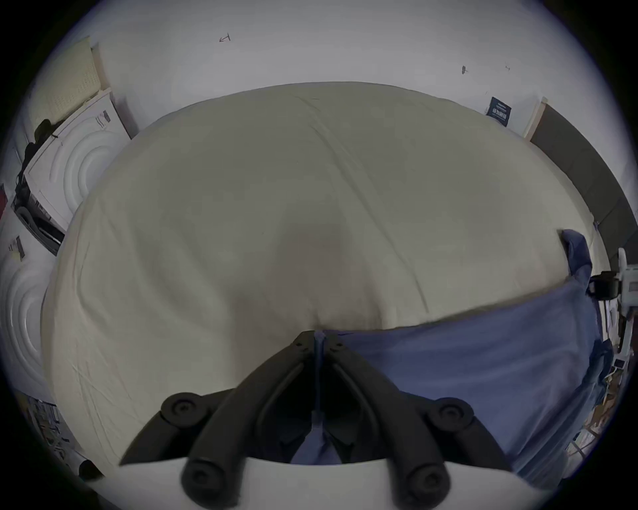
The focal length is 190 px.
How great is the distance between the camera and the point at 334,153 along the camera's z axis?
0.192 m

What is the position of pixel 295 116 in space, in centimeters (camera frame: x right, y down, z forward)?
(-4.1, -24.2, 26.6)

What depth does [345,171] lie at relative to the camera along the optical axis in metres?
0.174

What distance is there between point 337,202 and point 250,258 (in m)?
0.084

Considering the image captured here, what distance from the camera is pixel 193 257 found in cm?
13.2

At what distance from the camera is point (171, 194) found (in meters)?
0.176

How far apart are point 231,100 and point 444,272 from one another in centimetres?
67.8

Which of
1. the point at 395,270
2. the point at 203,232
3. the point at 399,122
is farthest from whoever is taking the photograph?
the point at 399,122

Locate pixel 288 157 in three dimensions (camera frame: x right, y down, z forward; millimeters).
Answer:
(-35, -111, 192)

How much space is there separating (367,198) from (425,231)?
56 mm

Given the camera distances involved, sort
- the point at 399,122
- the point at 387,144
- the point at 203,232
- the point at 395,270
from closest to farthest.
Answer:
1. the point at 395,270
2. the point at 203,232
3. the point at 387,144
4. the point at 399,122

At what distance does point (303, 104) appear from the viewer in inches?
12.05

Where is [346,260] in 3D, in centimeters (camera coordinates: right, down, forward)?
(1.8, 0.3, 12.7)

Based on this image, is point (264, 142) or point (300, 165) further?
point (264, 142)

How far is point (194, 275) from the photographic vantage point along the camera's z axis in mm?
129

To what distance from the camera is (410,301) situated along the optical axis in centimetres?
11.7

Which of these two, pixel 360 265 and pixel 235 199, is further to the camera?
pixel 235 199

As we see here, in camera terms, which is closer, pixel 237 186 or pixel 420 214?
pixel 420 214

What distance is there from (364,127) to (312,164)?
13.2 cm

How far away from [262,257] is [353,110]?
331mm

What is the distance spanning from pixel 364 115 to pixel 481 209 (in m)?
0.250

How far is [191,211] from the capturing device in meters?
0.158

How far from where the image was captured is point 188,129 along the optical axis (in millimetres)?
306
